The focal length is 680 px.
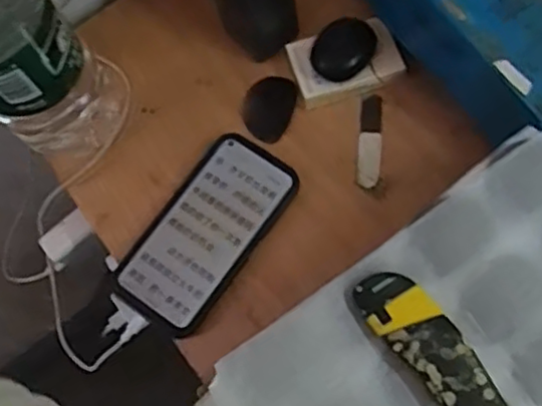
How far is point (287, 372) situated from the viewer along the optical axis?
15.91 inches

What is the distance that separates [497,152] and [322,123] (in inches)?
7.19

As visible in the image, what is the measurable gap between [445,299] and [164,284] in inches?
9.15

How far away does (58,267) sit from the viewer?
0.669m

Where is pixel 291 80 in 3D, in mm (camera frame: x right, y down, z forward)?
(19, -110, 608)

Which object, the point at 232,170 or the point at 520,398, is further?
the point at 232,170

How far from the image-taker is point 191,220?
0.564 meters

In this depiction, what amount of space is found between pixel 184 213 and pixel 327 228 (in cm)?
11.9

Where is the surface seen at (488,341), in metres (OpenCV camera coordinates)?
(0.134, 0.086, 0.411)

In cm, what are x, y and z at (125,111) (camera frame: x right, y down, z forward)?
(-12.9, -8.1, 61.4)

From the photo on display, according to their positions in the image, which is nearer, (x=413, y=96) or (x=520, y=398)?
(x=520, y=398)

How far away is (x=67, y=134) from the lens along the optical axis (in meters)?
0.584

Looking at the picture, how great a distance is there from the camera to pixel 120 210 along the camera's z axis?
1.938 ft

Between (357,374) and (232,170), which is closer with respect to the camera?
(357,374)

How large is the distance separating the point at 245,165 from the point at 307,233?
7.7 cm

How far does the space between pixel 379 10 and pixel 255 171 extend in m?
0.167

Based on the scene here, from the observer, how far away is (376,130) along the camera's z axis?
0.579 metres

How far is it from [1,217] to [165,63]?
1.157 feet

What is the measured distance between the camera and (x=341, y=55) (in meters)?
0.557

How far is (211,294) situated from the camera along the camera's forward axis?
1.783 feet

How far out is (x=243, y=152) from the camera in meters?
0.576

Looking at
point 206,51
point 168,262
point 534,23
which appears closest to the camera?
point 534,23

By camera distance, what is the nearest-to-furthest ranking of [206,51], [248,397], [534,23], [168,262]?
[248,397] → [534,23] → [168,262] → [206,51]
